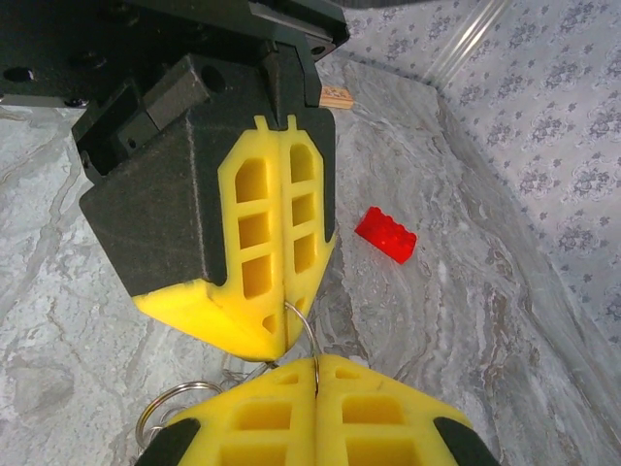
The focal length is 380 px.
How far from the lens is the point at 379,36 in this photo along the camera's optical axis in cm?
70.8

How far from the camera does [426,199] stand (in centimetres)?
51.6

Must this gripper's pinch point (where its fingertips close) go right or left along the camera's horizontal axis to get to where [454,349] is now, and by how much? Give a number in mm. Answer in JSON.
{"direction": "right", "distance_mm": 141}

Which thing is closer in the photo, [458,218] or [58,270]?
[58,270]

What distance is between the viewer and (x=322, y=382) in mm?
76

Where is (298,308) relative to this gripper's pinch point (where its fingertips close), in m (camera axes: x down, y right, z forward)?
(-0.014, -0.005, 0.015)

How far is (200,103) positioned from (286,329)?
0.061 m

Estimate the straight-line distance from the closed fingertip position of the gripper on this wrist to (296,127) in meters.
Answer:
0.064

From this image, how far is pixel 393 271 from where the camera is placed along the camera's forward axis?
0.402 m

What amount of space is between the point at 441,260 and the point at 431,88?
47.3 centimetres

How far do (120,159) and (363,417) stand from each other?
0.092m

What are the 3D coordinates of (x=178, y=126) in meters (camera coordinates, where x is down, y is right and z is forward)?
(-0.021, -0.026, 0.075)

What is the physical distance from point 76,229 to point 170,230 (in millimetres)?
240

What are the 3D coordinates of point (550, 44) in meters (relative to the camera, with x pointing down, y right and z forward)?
(-0.315, 0.398, 0.625)

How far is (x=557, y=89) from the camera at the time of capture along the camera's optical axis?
612 millimetres

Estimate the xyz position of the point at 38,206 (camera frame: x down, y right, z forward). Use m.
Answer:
(-0.020, -0.200, 0.274)

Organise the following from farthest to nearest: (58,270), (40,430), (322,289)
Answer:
(322,289), (58,270), (40,430)

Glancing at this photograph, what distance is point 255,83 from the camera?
0.300 ft

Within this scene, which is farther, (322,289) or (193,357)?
(322,289)

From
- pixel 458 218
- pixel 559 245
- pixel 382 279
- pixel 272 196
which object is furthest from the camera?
pixel 559 245

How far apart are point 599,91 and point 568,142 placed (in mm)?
79

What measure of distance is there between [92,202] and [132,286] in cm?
2.5

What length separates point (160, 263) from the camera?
0.088m

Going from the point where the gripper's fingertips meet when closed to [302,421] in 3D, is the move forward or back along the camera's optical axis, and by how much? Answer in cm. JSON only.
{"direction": "back", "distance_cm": 3.0}

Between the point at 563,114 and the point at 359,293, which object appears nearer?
the point at 359,293

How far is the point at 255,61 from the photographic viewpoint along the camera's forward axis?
95mm

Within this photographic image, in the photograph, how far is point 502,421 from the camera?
0.348 meters
